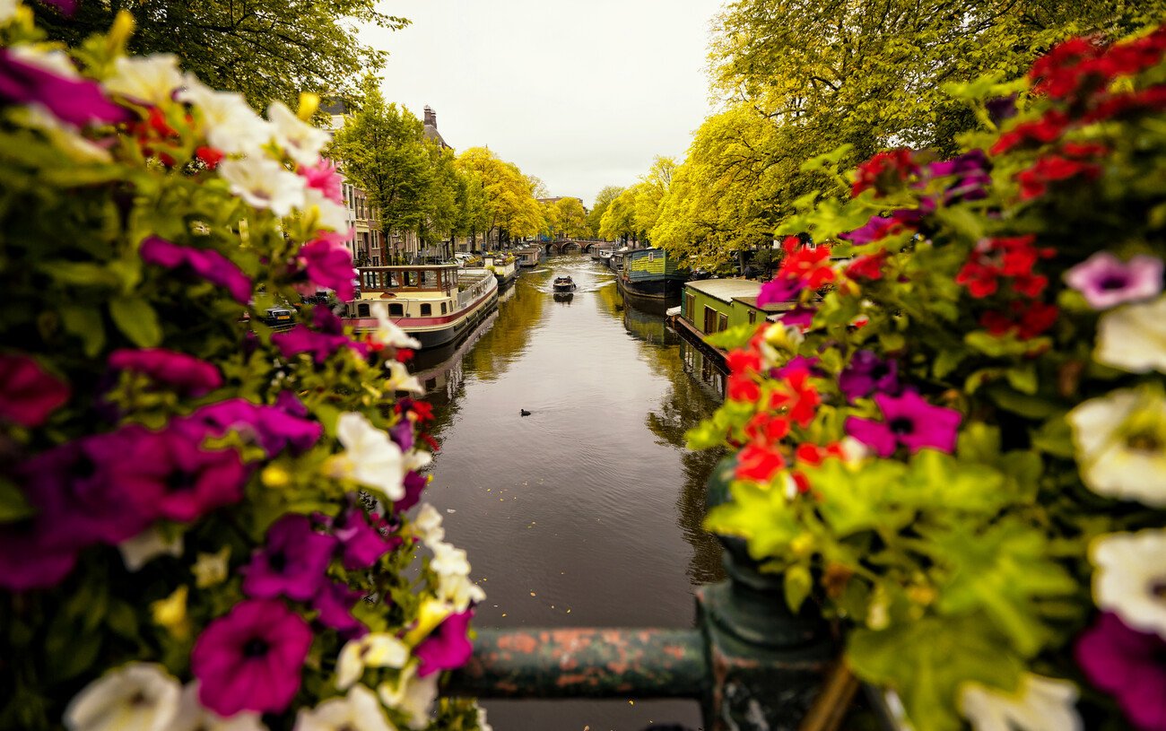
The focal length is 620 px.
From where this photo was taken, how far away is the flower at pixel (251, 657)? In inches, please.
13.2 in
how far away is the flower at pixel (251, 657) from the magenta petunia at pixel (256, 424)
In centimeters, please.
12.7 cm
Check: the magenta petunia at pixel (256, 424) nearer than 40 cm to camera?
yes
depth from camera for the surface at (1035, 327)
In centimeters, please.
34.2 cm
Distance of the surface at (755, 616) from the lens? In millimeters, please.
359 mm
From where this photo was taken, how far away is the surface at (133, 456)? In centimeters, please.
32.7 cm
